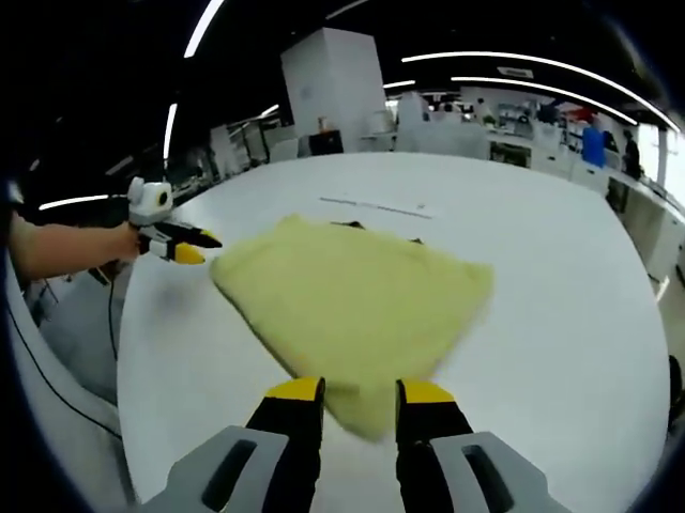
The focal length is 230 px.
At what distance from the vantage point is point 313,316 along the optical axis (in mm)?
207

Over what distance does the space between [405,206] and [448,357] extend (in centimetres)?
30.9

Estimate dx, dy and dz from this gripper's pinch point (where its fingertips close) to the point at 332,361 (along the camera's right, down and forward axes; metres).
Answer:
(-0.027, 0.012, 0.036)

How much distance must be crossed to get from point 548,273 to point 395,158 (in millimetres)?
772

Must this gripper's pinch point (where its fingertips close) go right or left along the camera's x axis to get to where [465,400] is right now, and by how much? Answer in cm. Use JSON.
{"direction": "right", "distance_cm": 6.7}

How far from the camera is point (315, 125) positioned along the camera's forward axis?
261.9cm

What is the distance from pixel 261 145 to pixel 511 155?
5292 mm

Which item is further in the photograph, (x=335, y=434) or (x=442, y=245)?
(x=442, y=245)

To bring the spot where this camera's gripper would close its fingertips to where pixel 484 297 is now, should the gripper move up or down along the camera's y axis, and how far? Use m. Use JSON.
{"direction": "up", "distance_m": 0.031}

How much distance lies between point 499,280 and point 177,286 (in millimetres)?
501

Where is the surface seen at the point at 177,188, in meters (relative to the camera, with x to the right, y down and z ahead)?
(-4.133, -1.997, 3.856)

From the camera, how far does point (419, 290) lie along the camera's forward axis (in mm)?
214

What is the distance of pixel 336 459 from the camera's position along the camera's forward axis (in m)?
0.111

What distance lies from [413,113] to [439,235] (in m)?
2.302

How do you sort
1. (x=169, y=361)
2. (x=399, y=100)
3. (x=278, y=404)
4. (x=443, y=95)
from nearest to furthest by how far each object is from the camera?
(x=278, y=404) → (x=169, y=361) → (x=399, y=100) → (x=443, y=95)

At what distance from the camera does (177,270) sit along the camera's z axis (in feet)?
1.256

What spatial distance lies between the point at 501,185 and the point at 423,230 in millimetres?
334

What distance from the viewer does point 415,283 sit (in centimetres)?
22.2

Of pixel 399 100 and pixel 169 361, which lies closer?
pixel 169 361

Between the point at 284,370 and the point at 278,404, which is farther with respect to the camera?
the point at 284,370

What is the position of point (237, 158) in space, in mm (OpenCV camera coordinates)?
(-2881, -2852, 4567)

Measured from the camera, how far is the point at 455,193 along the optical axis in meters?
0.426

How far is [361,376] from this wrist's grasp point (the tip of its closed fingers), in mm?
28

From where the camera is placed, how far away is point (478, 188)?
0.439 m

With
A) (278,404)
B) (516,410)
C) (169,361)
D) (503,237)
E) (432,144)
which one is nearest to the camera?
(278,404)

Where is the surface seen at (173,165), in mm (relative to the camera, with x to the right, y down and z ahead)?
(-4225, -2560, 3629)

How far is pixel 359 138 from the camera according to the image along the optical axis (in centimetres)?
256.5
